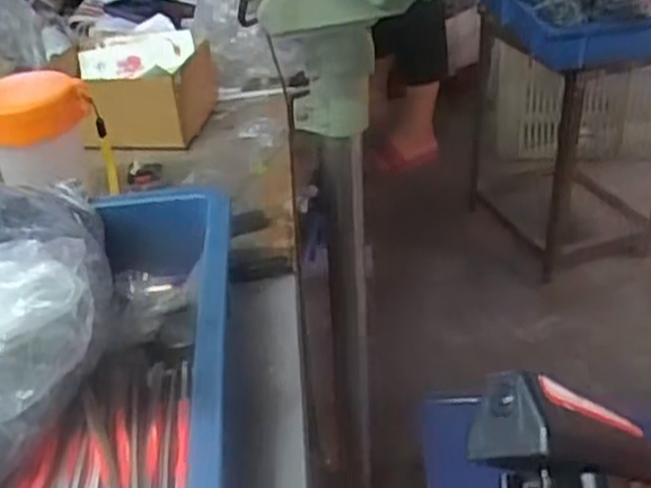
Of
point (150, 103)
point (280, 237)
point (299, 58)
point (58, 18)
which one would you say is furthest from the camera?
point (58, 18)

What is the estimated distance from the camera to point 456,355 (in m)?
1.549

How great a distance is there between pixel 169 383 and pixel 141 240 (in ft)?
0.541

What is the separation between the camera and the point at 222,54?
33.36 inches

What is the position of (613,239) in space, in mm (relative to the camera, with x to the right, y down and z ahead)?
(550, -9, 1616)

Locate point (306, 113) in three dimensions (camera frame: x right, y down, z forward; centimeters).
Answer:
(-1.8, -11.7, 72.8)

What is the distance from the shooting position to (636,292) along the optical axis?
1601mm

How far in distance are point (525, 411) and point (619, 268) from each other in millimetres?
1418

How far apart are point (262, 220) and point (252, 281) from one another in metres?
0.095

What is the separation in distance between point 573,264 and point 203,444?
1298 millimetres

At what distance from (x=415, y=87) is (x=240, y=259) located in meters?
1.585

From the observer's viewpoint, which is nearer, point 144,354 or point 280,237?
point 144,354

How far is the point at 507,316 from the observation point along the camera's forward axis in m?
1.587

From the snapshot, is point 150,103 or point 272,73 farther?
point 272,73

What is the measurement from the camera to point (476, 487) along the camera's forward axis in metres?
1.098

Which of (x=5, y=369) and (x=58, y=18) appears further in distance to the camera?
(x=58, y=18)

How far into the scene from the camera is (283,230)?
630 mm

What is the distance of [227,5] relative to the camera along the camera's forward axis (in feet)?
2.850

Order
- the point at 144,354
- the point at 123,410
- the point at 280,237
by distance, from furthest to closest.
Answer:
the point at 280,237 > the point at 144,354 > the point at 123,410

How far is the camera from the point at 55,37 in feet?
3.091

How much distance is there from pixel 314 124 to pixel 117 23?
0.469 m

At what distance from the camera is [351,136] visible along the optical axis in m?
0.732

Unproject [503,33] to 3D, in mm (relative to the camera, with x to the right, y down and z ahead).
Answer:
(353, -421, 1662)
